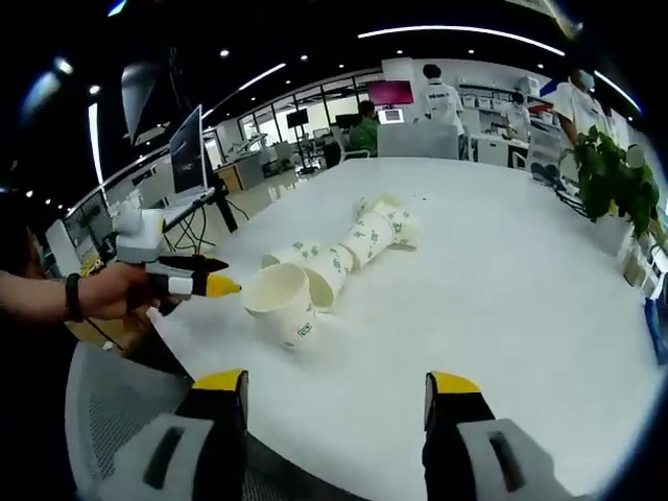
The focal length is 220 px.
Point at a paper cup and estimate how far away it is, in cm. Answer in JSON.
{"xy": [277, 297], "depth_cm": 24.4}
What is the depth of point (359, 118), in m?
2.039
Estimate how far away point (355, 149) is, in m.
2.164
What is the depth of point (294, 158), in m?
4.958
